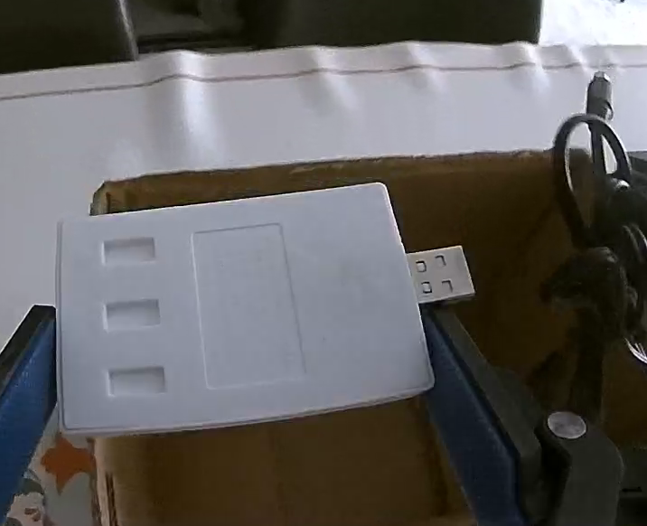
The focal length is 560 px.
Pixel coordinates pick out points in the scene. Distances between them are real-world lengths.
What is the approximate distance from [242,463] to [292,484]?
0.030m

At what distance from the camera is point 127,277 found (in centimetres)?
10.8

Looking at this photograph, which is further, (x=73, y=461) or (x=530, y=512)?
(x=73, y=461)

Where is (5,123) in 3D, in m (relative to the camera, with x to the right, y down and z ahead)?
(-0.263, -0.110, 0.397)

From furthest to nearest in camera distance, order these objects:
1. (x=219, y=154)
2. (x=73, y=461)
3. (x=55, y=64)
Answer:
(x=55, y=64)
(x=219, y=154)
(x=73, y=461)

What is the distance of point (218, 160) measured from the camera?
0.410 meters

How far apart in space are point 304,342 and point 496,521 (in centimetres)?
5.1

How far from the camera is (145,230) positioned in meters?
0.112

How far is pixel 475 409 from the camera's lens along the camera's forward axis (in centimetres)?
8.7

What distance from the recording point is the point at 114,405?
0.100 m

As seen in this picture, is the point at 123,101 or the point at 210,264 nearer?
the point at 210,264

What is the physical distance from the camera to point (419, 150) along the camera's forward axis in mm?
443

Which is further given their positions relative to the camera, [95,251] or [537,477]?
[95,251]

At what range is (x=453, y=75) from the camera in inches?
19.63

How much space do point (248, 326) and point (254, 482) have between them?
0.217 m

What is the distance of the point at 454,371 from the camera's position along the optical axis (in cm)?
9.8

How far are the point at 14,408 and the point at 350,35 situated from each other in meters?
0.660

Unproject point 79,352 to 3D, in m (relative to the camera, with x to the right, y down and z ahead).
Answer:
(-0.047, 0.019, 0.102)

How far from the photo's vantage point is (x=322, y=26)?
2.114 ft

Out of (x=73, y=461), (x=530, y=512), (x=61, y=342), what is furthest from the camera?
(x=73, y=461)

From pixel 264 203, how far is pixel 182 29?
1.598 m

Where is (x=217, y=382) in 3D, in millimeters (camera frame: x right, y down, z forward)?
(-20, 23, 104)

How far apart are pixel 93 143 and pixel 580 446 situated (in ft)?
1.344
